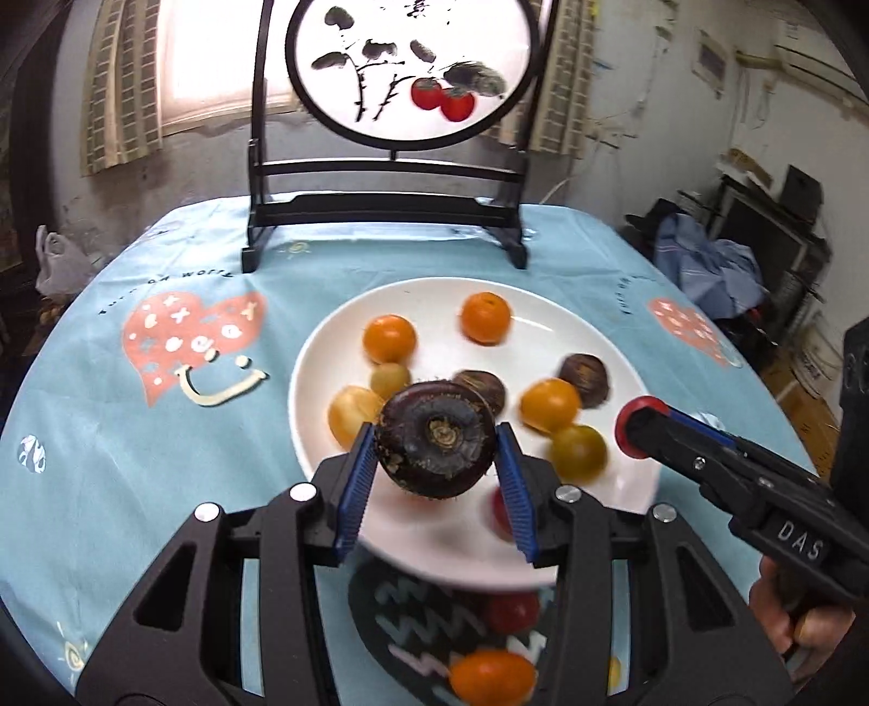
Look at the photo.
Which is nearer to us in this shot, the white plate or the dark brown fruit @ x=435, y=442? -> The dark brown fruit
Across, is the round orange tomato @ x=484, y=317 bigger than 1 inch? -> Yes
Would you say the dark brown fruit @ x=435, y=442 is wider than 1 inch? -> Yes
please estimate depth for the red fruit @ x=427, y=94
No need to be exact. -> 12 inches
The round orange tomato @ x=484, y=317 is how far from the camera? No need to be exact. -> 11 inches
